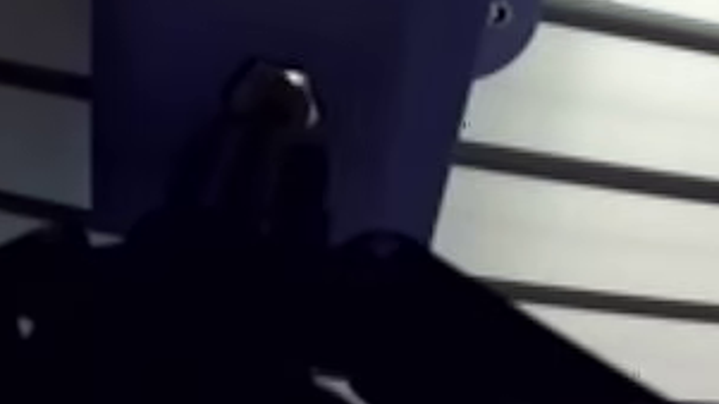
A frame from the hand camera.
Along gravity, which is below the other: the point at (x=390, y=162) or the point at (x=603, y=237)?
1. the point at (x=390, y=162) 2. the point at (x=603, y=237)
2
